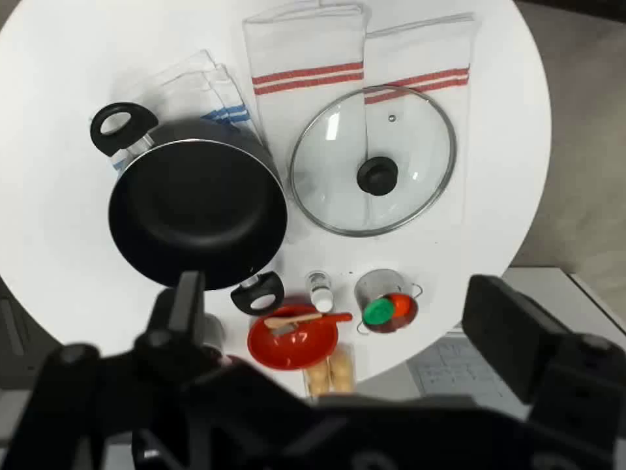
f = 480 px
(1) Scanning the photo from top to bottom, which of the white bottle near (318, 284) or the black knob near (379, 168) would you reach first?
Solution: The black knob
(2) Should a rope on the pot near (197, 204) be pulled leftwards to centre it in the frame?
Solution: No
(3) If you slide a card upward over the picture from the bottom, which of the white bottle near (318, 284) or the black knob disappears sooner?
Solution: The white bottle
